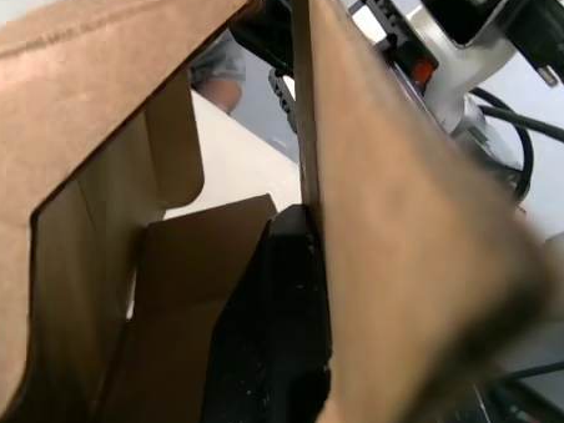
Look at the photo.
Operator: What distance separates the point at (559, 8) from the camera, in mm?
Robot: About 165 millimeters from the camera.
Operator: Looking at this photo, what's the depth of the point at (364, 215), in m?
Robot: It's about 0.061 meters away.
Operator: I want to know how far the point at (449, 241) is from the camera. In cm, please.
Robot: I'd estimate 4.7 centimeters.
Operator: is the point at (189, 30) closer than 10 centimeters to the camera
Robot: Yes
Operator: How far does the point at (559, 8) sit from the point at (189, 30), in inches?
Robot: Approximately 6.3 inches.
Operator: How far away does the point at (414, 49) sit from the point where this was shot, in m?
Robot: Depth: 0.201 meters.
